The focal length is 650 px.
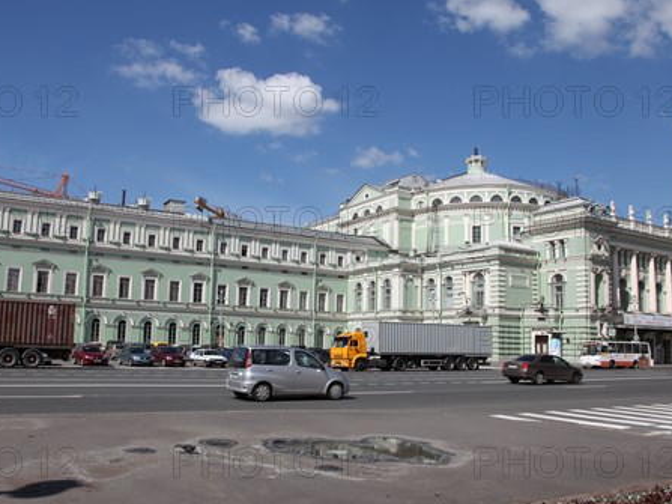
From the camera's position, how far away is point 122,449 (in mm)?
10560

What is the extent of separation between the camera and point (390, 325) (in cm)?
4965

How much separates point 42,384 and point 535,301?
5351 cm

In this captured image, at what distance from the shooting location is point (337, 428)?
47.2ft

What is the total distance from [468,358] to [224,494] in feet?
156

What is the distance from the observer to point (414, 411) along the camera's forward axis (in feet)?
60.6

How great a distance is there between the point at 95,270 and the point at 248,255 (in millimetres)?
17497

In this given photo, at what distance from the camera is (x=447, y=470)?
10082mm

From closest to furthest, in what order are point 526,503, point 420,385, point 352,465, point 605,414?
point 526,503, point 352,465, point 605,414, point 420,385

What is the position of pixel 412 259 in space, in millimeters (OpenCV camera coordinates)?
(8594, 851, 73664)

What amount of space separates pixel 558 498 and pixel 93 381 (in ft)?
74.5

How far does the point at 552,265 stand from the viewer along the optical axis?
68.0m

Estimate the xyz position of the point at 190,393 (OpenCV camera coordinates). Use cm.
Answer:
(-493, 478, 2192)

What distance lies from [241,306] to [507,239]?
1254 inches

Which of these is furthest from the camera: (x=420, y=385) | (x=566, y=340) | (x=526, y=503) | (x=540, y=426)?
(x=566, y=340)

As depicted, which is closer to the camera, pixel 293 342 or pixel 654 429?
pixel 654 429

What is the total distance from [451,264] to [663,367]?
22.4m

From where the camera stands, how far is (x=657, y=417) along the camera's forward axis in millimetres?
18916

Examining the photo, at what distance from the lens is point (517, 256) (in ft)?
218

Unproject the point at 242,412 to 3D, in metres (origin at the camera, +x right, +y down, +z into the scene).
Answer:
(-2.36, 4.07, 16.43)

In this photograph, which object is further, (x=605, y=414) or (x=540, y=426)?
(x=605, y=414)

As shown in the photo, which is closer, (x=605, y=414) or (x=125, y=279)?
(x=605, y=414)

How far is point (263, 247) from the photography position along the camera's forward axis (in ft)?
257
